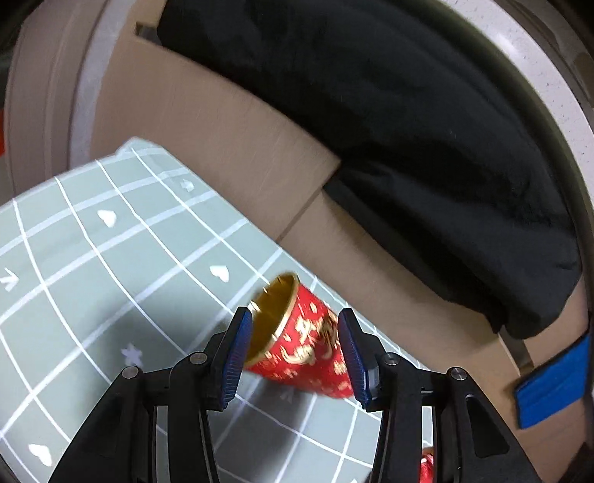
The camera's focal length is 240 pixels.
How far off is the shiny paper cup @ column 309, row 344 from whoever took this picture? 4.4 in
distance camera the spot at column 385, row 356 3.0 in
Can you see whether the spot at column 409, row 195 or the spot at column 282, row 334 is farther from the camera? the spot at column 409, row 195
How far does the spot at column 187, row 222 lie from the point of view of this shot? 7.4 in
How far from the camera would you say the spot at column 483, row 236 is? 6.2 in
